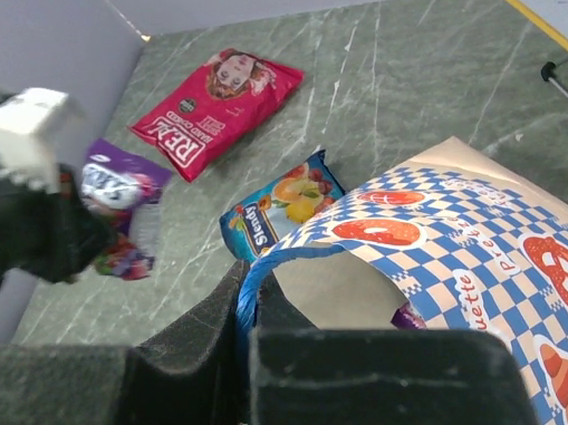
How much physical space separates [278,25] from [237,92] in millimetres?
185

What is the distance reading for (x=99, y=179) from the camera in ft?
1.357

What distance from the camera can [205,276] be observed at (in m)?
0.645

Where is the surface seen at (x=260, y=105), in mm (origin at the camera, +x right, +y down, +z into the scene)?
(-37, -169, 693)

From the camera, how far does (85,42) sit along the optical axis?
88.6 cm

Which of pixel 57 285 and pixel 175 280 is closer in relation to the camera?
pixel 175 280

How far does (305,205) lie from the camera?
0.568 m

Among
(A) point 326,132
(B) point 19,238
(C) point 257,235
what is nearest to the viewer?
(B) point 19,238

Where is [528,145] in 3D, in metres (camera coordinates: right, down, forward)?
(0.287, -0.079, 0.522)

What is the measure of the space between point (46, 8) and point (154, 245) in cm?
62.8

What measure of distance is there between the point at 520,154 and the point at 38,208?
510 millimetres

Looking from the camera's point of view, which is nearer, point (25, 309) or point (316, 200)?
point (316, 200)

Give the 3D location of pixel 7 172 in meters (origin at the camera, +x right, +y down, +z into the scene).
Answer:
(-0.217, -0.031, 0.334)

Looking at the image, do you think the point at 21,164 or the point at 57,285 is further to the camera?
the point at 57,285

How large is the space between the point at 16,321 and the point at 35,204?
0.614 meters

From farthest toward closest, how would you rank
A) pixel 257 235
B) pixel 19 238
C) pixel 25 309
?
pixel 25 309 → pixel 257 235 → pixel 19 238

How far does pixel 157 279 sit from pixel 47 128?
0.410 meters

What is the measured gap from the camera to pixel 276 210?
22.49 inches

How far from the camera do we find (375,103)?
0.641 m

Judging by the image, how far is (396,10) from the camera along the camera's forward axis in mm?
696

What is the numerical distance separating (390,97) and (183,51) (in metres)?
0.479

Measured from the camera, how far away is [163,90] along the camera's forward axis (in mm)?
877

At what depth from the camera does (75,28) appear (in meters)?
0.863
